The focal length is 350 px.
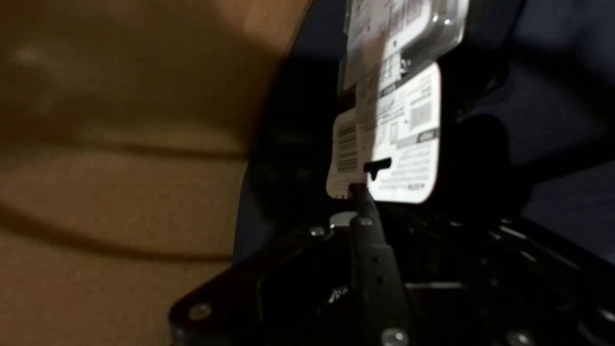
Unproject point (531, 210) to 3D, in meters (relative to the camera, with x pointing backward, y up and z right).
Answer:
(-0.149, -0.016, 0.094)

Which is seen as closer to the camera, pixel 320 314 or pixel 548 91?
pixel 320 314

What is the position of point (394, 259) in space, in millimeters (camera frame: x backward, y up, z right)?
(-99, -24, 24)

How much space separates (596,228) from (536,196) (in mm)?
23

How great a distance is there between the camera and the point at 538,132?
149mm

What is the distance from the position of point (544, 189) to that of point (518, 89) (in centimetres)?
4.5

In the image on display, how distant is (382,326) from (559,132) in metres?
0.12

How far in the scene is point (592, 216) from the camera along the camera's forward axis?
0.453ft

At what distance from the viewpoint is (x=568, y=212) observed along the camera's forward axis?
0.14 meters

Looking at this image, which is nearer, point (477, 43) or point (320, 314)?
point (320, 314)

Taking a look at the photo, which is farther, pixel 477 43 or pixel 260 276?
pixel 477 43

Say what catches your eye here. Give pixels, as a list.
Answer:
- white card (408, 167)

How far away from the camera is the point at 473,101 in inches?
6.37

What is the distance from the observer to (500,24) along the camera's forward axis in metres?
0.16

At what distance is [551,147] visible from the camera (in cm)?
14.7

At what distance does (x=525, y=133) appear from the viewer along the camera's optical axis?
0.15m

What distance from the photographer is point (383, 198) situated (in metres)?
0.15

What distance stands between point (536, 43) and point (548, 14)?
1.2 cm
